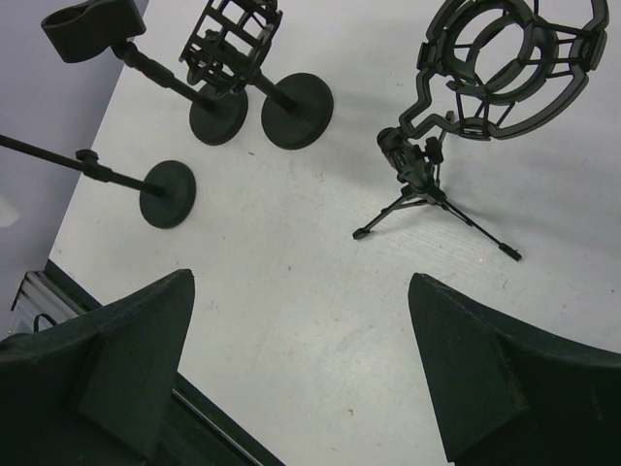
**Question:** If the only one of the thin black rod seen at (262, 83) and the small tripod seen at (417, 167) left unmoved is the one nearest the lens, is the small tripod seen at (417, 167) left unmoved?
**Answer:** yes

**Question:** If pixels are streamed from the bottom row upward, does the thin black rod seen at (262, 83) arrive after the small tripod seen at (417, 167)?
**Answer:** yes

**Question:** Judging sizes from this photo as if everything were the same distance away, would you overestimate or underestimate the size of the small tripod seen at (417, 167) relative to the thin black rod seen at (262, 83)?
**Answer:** overestimate

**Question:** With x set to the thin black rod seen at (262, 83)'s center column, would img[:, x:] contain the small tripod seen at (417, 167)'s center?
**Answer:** yes

